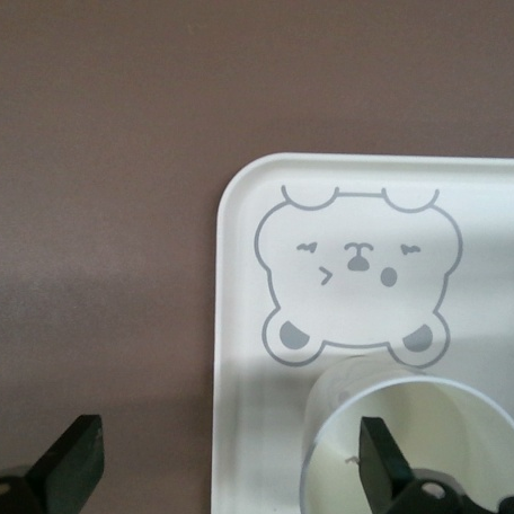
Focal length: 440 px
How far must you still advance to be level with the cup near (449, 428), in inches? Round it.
1
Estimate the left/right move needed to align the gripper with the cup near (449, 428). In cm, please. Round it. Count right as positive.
10
